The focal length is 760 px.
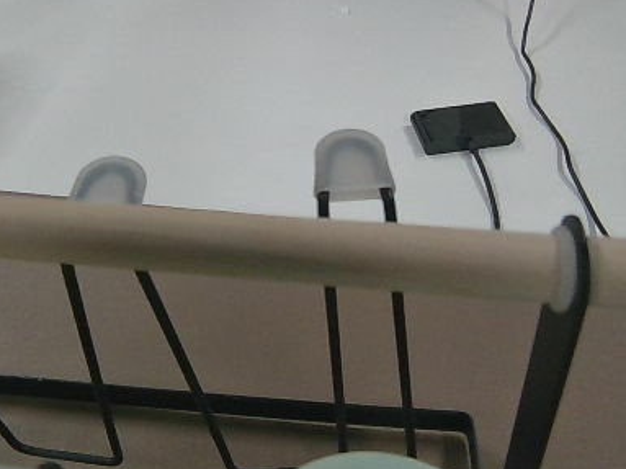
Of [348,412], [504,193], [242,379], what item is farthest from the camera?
[504,193]

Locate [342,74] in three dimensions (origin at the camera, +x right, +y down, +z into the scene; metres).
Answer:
(0.027, -0.147, 0.691)

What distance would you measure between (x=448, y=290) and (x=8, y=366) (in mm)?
262

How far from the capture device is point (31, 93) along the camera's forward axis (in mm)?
679

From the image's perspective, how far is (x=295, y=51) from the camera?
0.720 m

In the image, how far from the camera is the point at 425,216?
55.9 centimetres

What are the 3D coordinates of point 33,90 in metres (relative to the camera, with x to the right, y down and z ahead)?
(-0.259, -0.133, 0.683)

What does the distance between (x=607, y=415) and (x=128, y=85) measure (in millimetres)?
510

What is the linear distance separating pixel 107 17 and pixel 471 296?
71.2 cm

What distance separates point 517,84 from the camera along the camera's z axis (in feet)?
2.217

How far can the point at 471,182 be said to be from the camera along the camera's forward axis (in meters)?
0.584

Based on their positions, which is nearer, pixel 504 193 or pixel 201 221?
pixel 201 221

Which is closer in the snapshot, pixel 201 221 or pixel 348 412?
pixel 201 221

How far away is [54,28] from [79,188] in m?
0.638

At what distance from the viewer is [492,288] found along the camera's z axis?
151 millimetres

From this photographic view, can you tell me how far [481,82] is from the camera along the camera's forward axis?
26.64 inches

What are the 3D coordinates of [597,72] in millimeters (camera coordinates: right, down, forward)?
(255, -145, 686)

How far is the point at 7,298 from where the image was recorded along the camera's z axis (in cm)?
37.8

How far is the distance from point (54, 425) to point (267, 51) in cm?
47.7

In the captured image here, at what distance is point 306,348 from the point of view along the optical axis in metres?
0.352

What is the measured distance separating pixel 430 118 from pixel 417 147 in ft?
0.092

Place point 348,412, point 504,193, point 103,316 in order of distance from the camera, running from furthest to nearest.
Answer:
point 504,193 > point 103,316 > point 348,412

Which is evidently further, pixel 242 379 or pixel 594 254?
pixel 242 379
